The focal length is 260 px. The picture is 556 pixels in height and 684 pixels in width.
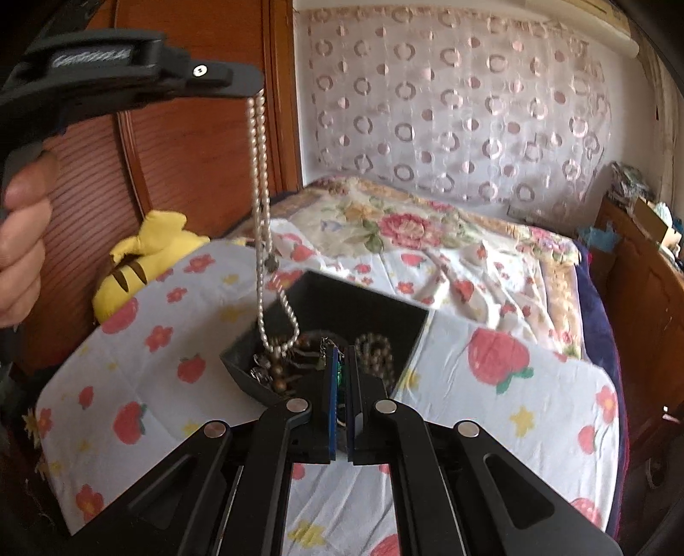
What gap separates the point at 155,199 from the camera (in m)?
0.683

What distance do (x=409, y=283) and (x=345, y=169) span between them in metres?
1.625

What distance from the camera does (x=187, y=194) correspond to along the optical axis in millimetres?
799

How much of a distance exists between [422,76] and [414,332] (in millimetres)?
1906

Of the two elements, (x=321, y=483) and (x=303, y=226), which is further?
(x=303, y=226)

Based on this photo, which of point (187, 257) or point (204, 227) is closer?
point (187, 257)

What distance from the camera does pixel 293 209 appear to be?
1059mm

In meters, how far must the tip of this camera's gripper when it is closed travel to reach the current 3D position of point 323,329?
0.150

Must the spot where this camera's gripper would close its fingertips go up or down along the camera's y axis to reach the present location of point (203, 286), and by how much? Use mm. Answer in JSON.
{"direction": "up", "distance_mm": 39}

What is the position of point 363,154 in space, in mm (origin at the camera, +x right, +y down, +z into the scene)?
(176, -1056, 1891)

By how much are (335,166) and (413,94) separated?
901 millimetres

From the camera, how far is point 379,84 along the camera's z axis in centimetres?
146.7

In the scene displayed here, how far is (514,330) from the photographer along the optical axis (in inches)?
20.68

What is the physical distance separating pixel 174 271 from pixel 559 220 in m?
2.163

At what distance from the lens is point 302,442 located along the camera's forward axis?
0.067 m

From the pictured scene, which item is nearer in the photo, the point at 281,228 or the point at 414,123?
the point at 281,228

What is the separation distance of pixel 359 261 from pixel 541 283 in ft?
2.125

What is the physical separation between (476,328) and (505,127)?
177.5 centimetres

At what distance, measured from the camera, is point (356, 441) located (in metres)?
0.068

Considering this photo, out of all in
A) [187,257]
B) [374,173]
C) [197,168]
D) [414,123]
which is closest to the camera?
[187,257]

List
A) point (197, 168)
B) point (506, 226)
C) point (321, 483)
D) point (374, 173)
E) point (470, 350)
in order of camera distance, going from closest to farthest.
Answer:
point (321, 483) → point (470, 350) → point (197, 168) → point (506, 226) → point (374, 173)

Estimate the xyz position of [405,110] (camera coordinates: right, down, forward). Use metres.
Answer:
(0.459, -1.266, 1.522)

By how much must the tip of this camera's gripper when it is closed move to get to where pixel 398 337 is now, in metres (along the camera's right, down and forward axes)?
(0.053, 0.010, 0.112)

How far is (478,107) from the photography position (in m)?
1.272

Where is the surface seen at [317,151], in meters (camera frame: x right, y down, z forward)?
(-0.201, -1.170, 2.031)

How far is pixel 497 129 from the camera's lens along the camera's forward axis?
51.19 inches

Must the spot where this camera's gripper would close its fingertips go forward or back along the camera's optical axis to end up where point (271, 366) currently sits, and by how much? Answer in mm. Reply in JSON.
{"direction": "forward", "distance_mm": 84}
